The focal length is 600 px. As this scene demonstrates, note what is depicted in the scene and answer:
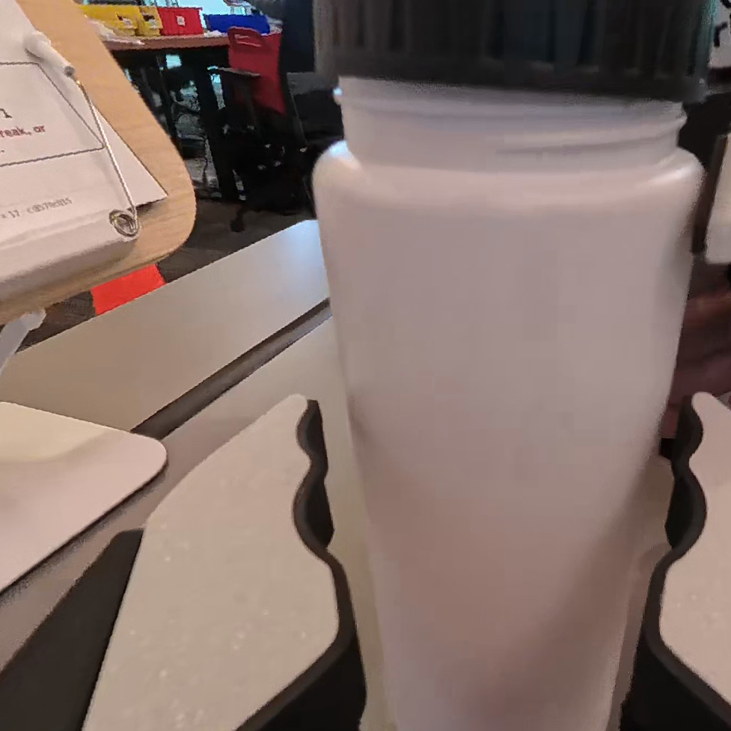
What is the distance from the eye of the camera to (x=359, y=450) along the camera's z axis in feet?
0.398

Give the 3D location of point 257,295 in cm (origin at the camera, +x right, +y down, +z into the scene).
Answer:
(-8.7, -5.8, 58.6)

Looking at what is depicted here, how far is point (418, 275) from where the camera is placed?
0.089m

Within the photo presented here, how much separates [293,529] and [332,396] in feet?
1.054

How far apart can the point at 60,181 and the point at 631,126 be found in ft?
0.901

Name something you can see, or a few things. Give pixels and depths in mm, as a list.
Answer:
- white bottle (507,381): 91 mm
- grey table (224,312): 554 mm

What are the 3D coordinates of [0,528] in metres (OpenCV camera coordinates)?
(-0.166, 0.080, 0.326)

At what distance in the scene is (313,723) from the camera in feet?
0.222

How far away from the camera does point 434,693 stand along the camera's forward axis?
0.135 m

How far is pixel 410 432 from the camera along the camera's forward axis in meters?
0.103

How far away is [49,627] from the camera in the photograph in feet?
0.264

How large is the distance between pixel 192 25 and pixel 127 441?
3299 millimetres

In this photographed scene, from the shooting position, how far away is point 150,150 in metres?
0.347

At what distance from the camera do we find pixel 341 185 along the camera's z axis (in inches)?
3.70
